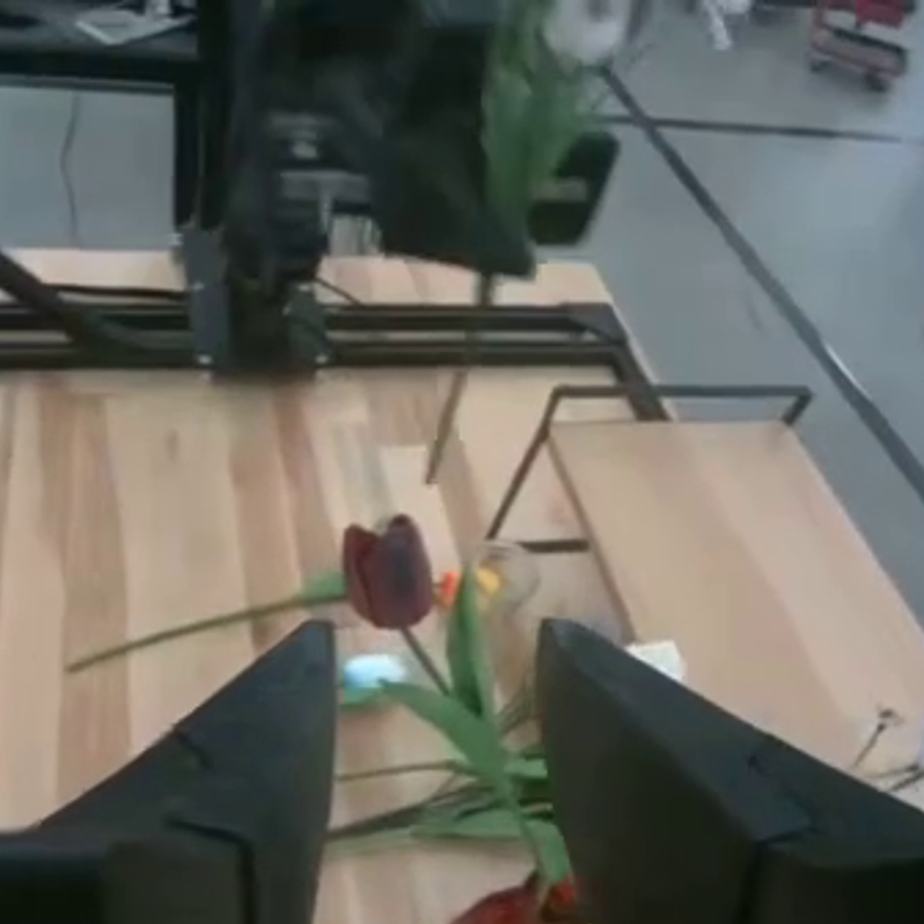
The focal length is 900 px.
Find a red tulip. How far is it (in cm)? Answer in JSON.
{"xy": [391, 573], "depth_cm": 36.2}
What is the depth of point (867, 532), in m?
2.045
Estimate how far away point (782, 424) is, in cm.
66.9
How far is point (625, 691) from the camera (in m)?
0.084
